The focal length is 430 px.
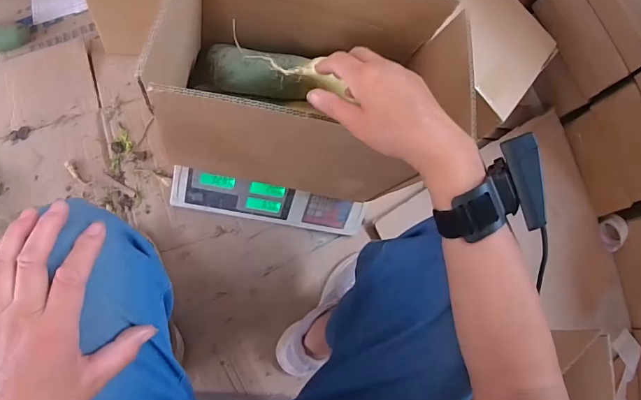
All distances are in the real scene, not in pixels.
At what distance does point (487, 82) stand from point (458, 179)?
0.48 meters

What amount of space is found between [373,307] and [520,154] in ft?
0.65

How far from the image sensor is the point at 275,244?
2.470 ft

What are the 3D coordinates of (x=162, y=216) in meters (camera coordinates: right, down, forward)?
(-0.269, 0.030, 0.704)

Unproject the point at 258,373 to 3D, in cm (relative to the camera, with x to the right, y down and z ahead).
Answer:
(-10.0, 30.6, 71.2)

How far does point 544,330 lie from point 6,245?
0.38 metres

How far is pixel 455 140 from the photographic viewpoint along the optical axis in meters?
0.31

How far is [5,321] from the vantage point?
0.672 ft

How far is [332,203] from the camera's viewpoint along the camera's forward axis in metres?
0.75

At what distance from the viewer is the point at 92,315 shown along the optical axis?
235mm

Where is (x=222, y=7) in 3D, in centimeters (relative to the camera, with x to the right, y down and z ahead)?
(-13.0, -27.2, 55.3)

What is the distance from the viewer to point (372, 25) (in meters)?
0.56

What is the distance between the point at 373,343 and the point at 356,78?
23.6 centimetres

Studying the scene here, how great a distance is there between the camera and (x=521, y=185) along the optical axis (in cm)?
30.2

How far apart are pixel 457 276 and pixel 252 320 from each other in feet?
1.57

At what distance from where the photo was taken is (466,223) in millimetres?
297

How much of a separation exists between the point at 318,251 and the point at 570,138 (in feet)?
2.47

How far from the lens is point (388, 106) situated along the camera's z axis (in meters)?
0.32
